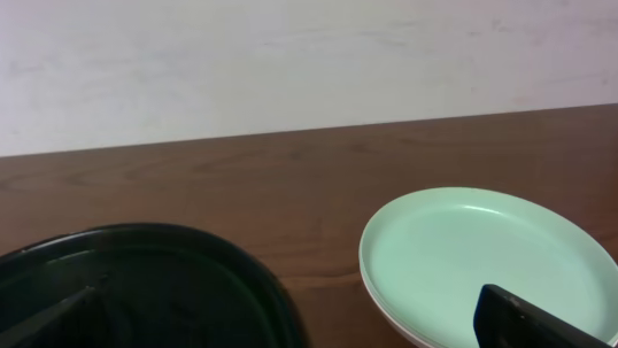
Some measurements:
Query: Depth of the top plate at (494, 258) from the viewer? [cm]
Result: Seen from the camera, the top plate at (494, 258) lies at a depth of 33.2 centimetres.
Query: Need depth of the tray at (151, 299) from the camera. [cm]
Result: The estimated depth of the tray at (151, 299) from the camera is 31.4 centimetres.
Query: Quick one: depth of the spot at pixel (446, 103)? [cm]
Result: The range from the camera to the spot at pixel (446, 103) is 62.0 centimetres.
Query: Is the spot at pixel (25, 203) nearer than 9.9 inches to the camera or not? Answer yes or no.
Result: No.
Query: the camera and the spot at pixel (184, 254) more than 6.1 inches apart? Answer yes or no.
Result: Yes.
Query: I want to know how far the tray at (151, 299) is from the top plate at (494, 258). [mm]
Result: The straight-line distance between the tray at (151, 299) and the top plate at (494, 258) is 301 millimetres.
